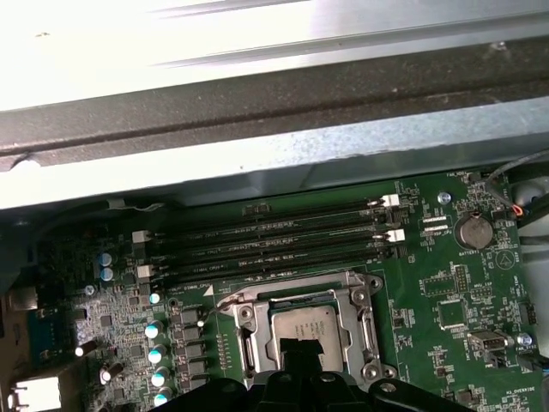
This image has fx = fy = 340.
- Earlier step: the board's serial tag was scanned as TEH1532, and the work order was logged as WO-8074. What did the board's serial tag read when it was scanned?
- TEH1532
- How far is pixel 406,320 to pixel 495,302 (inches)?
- 2.3 inches
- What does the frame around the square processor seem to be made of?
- Silvery metal
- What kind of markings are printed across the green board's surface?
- Small white lettering and outlines
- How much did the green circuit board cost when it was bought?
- The photo can't show what the board cost.
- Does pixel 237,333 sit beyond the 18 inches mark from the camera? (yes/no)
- No
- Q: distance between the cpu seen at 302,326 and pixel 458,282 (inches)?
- 4.0 inches
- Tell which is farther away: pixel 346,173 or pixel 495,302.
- Pixel 495,302
